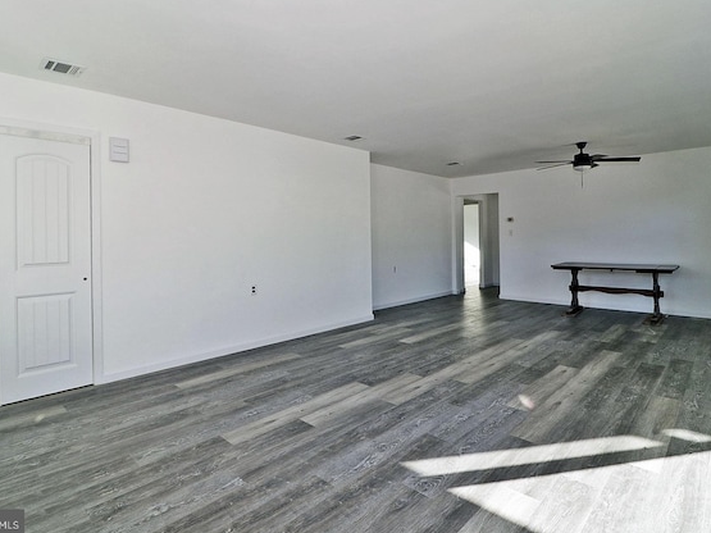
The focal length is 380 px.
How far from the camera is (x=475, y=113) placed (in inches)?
159

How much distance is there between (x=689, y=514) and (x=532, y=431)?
0.83 metres

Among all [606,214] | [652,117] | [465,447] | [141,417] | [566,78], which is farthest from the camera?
[606,214]

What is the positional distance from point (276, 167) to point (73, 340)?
2.74m

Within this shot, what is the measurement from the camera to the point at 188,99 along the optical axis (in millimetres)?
3509

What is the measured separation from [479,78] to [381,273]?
4.06 m

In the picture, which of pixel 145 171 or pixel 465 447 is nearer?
pixel 465 447

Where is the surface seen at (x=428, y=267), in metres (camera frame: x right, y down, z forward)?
(1.49, 0.01, 7.89)

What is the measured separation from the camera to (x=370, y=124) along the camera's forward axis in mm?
4392

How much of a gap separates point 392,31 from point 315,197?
9.31ft

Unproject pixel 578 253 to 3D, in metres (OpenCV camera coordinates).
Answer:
(3.97, -0.24, 6.93)

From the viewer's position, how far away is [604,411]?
280 cm

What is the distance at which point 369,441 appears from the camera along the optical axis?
2.41 metres

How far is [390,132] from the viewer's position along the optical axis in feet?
15.5

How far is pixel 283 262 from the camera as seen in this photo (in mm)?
4763

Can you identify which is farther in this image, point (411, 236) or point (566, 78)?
point (411, 236)

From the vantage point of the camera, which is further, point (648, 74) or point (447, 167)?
point (447, 167)

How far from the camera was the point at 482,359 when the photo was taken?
13.1 ft

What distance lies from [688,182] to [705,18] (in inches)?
180

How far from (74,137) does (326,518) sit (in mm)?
3540

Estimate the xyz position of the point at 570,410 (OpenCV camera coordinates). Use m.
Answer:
(1.56, 1.05, 2.83)

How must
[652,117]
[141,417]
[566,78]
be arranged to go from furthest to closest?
[652,117] → [566,78] → [141,417]

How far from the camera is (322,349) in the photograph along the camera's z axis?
4403 millimetres
